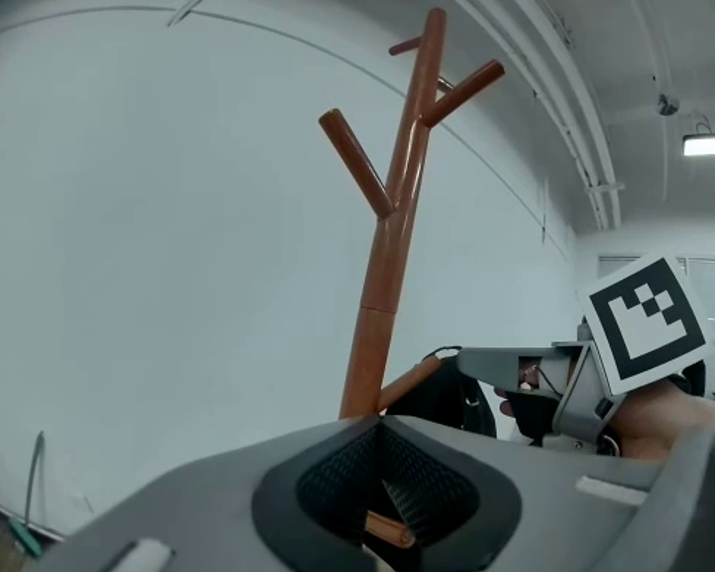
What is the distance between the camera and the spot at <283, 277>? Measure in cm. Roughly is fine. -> I'd say 58 centimeters.
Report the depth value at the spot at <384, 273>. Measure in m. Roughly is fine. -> Depth: 0.17 meters.
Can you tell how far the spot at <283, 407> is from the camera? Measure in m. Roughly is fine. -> It's roughly 0.56 meters from the lens.
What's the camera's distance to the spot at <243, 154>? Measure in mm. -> The spot at <243, 154> sits about 525 millimeters away.
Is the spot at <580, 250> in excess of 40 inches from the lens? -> Yep.
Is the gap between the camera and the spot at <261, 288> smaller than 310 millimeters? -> Nope.
